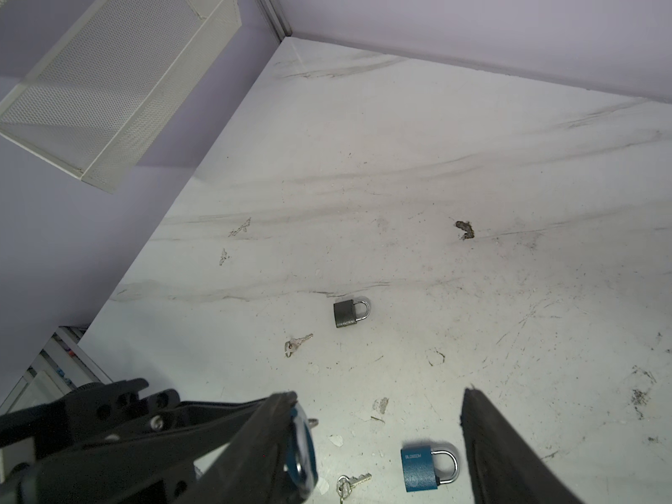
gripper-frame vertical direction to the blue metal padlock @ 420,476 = down
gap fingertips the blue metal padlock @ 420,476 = 29 cm
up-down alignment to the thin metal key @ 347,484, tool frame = down by 30 cm
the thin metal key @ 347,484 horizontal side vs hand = left
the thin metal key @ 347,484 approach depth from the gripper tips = 12 cm
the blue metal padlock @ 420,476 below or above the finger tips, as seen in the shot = below
